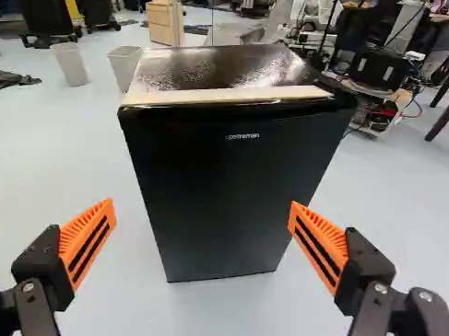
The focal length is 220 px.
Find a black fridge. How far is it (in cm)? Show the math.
Position in the image: (223, 176)
Endpoints: (134, 168), (336, 150)
Apparent span = √((336 - 134)² + (168 - 150)²) = 203 px
True span ≈ 46.2 cm
Depth = focal length × true span / apparent span = 220 × 46.2 / 203 = 50.1 cm
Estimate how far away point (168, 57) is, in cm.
63.7
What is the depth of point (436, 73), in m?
1.863
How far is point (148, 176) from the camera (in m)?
0.506
